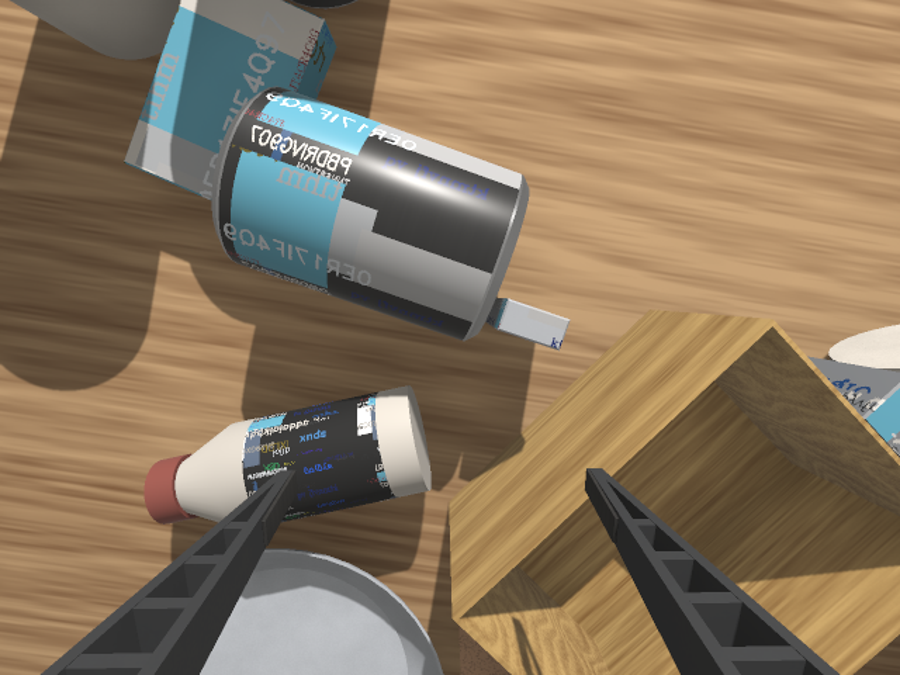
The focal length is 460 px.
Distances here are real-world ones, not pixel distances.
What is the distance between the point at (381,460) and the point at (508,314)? 3.2 inches
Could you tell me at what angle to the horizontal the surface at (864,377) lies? 90 degrees
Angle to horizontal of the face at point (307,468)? 9 degrees
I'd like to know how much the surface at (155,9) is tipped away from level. 86 degrees
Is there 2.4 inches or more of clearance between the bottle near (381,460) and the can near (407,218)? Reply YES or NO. NO
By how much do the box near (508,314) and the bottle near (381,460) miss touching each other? 1.9 inches
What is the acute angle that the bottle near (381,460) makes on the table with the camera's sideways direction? 12 degrees
